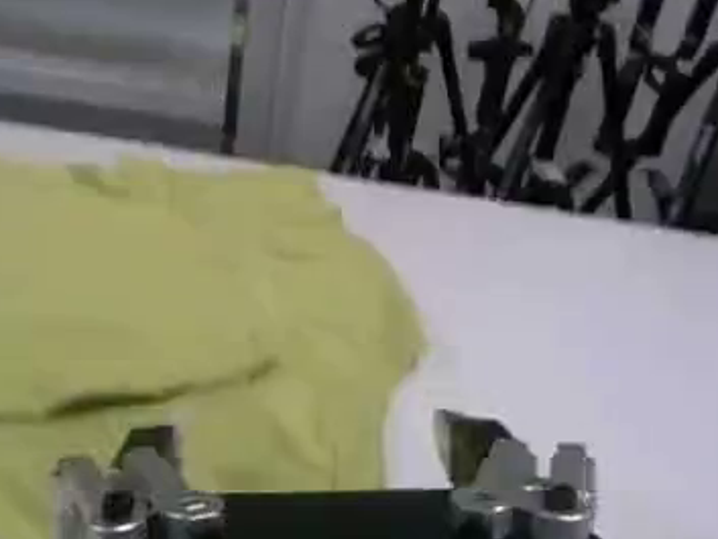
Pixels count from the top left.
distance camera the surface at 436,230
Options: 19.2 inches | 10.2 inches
19.2 inches
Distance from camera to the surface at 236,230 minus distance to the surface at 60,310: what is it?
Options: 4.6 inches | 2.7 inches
4.6 inches
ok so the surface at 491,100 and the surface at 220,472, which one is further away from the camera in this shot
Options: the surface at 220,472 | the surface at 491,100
the surface at 491,100
